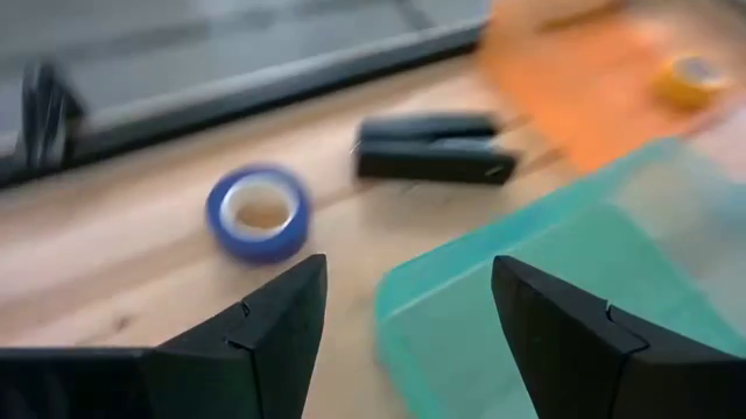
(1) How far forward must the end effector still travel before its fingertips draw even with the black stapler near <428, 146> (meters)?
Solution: 0.177 meters.
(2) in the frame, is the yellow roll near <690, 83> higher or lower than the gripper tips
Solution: The yellow roll near <690, 83> is higher in the frame.
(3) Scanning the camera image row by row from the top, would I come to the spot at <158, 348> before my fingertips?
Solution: No.
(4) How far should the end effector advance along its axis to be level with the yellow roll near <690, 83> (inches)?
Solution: About 12.0 inches.
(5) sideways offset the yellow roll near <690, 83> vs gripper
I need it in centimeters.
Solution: It comes to 30.7 centimeters right.
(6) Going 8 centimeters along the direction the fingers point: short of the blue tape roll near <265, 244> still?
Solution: Yes
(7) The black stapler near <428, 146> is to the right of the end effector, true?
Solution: Yes
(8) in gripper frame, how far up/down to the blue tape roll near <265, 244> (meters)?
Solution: Move 0.039 meters down.
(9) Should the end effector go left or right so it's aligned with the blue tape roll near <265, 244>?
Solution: Left, as far as I can tell.
